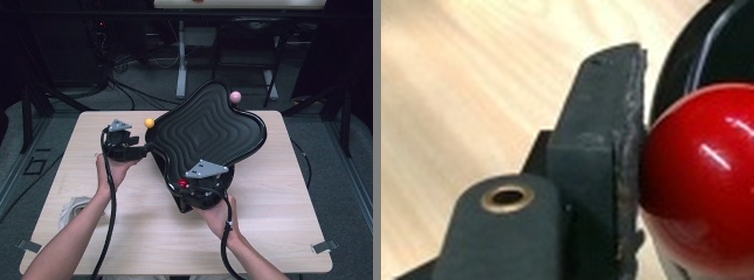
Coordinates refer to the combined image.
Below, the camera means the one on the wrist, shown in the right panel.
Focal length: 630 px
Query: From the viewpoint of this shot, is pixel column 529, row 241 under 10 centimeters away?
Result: Yes
